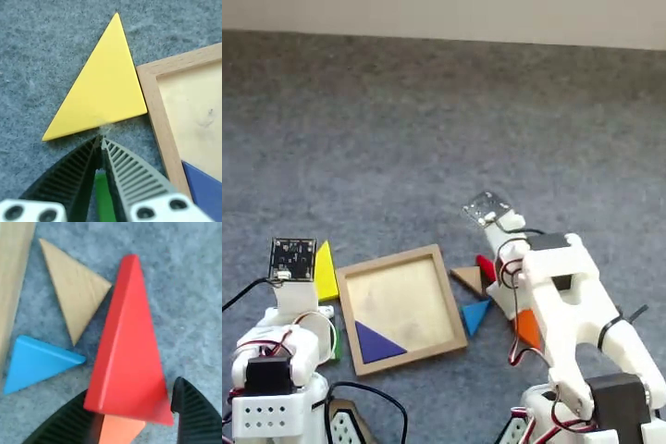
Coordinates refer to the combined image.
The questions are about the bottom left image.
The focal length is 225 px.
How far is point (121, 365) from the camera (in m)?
0.084
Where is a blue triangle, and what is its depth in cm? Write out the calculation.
Pixel: (35, 362)
Endpoints: (28, 336), (45, 378)
Size in pixels = sqrt((45 - 28)^2 + (378 - 336)^2) = 45 px
Actual size: about 2.3 cm
Distance = focal length * actual size / size in pixels = 225 * 2.3 / 45 = 11.5 cm
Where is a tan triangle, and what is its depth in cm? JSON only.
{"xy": [75, 292], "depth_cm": 9.9}
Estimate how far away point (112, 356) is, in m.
0.079
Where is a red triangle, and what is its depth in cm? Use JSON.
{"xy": [130, 352], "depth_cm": 9.0}
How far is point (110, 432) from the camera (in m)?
0.125
